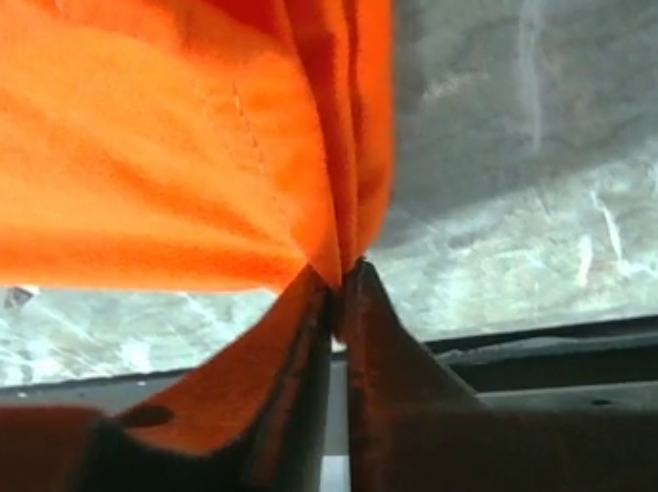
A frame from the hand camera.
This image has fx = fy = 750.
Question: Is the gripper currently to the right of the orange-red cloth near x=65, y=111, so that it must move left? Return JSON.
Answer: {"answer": true}

